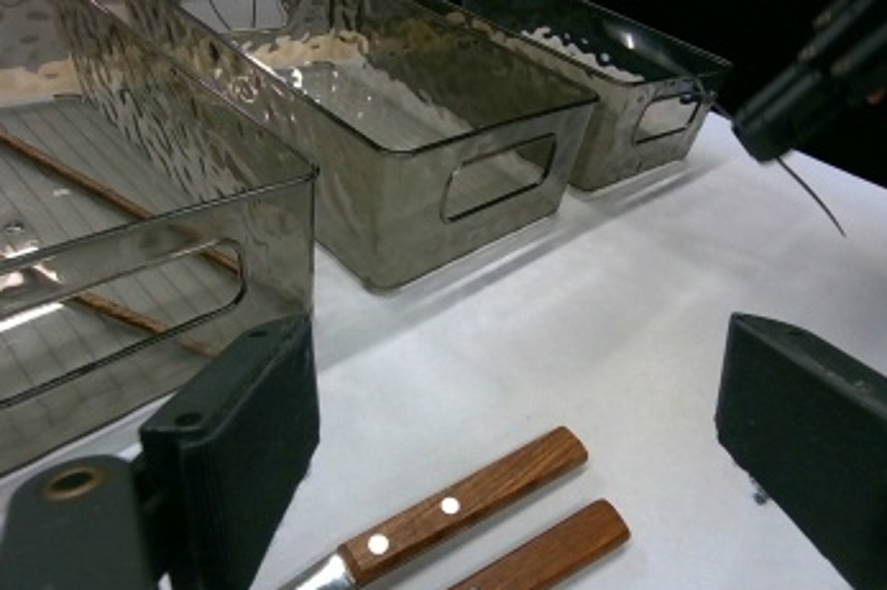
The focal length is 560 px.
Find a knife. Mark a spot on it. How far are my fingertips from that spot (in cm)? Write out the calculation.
Where the fingertips would meet: at (525, 338), depth ~ 11.2 cm
Knife: at (517, 473), depth ~ 19.7 cm
Ahead = object depth - fingertip depth = 19.7 - 11.2 = 8.5 cm
Right of the fingertips ~ 0.6 cm
Down from the fingertips ~ 5.4 cm
Straight-line distance = sqrt(ahead**2 + right**2 + down**2) = sqrt(8.5**2 + 0.6**2 + 5.4**2) = 10.1 cm
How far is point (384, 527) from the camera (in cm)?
17.2
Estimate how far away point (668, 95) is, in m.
0.36
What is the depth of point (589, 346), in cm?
26.7
